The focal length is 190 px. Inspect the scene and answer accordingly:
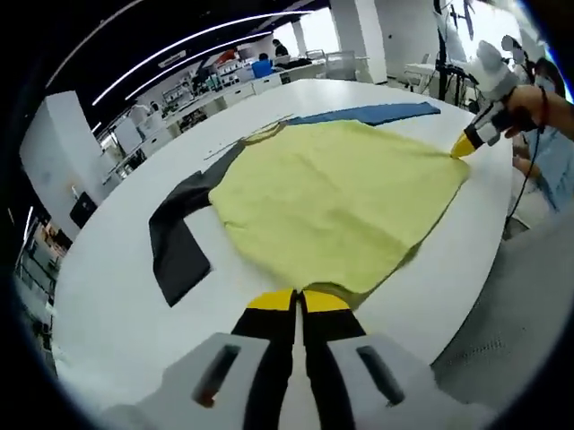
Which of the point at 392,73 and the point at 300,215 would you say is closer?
the point at 300,215

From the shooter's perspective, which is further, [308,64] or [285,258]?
[308,64]

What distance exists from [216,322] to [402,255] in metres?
0.20

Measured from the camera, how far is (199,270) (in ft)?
0.70

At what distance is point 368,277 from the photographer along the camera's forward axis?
0.526ft

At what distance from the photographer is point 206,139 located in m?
0.58

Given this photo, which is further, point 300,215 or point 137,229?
point 137,229

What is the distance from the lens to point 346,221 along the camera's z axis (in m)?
0.21

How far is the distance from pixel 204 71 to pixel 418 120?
20.586 feet

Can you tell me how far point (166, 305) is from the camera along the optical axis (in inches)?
7.39

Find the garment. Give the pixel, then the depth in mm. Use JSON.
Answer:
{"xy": [336, 202], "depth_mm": 232}

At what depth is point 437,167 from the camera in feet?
0.75

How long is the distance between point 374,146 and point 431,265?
0.743ft

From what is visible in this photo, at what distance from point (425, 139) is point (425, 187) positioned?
154mm

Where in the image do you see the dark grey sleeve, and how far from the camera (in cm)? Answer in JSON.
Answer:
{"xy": [175, 237], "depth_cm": 26.6}

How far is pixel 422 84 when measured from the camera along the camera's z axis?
55.98 inches

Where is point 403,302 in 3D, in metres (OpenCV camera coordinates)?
(0.096, 0.082, 0.135)

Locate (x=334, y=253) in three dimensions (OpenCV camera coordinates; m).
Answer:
(0.040, 0.044, 0.188)

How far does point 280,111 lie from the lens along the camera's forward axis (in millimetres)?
563

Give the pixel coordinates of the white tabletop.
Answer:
[99,296]

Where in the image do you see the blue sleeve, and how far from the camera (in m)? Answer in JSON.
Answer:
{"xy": [369, 114], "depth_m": 0.403}
